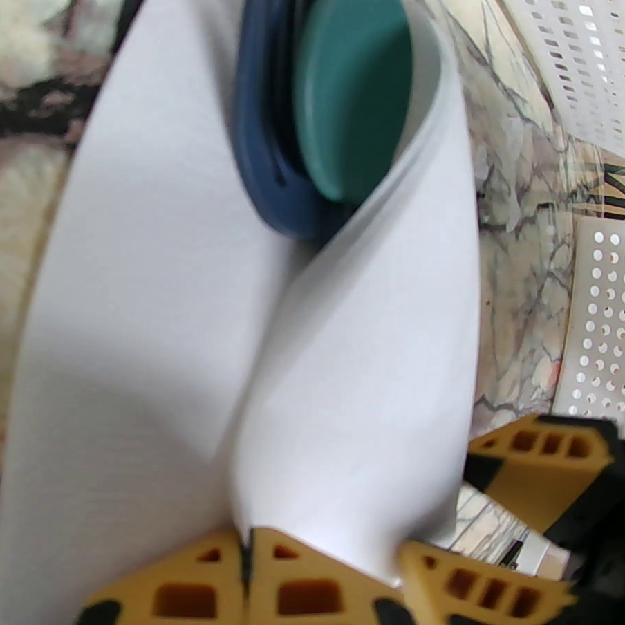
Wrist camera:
In image space, the end effector points at the teal spoon after moving up.
From the hand's current position, the teal spoon is to the right.
The remaining forward travel before the fingers are even with the teal spoon is 17 millimetres.
